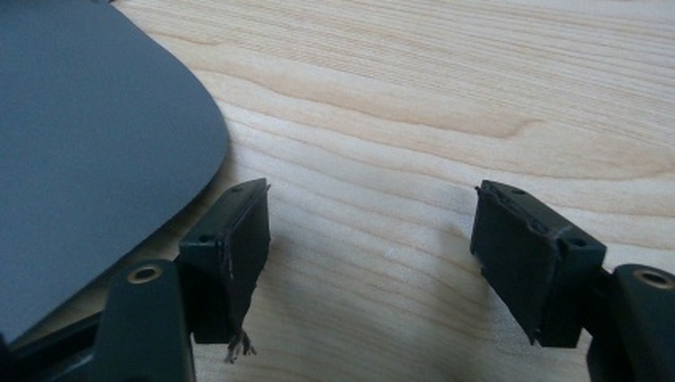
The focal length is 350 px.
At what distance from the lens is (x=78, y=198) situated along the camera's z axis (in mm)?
111

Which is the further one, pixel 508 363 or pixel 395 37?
pixel 395 37

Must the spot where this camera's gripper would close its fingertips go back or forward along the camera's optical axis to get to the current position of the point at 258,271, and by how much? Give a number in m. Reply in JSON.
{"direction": "back", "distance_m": 0.023}

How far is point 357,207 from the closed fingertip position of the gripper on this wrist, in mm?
3

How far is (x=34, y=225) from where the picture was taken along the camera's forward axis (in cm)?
10.6

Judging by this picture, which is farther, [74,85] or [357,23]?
[357,23]

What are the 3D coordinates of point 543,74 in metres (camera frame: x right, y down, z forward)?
(0.086, -0.048, 0.142)

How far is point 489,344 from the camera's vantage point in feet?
0.307

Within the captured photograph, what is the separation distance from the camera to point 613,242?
4.23 inches

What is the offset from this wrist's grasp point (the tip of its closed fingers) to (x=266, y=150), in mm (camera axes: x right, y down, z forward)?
(-34, -21, 12)

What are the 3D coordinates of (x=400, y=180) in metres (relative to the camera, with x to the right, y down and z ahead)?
(0.022, -0.003, 0.118)

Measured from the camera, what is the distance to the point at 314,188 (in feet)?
0.383

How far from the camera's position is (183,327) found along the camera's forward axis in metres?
0.052

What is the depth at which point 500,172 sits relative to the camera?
120 millimetres

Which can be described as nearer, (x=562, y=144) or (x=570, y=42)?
(x=562, y=144)

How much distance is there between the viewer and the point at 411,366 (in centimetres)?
9.1

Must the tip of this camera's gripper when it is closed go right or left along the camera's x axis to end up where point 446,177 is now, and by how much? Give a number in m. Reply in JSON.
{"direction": "right", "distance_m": 0.029}

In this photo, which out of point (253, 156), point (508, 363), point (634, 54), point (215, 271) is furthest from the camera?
point (634, 54)

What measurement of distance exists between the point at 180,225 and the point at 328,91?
7.4 centimetres

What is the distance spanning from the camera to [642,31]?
155mm

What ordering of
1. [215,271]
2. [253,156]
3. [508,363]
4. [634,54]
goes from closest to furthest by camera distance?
[215,271], [508,363], [253,156], [634,54]

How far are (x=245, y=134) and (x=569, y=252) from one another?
10.5 centimetres

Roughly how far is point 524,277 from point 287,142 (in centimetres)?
8.6

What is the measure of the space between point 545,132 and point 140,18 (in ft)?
0.597

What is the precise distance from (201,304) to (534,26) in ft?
0.578

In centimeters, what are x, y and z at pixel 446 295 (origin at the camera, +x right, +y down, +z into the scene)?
(3.2, 3.0, 10.0)
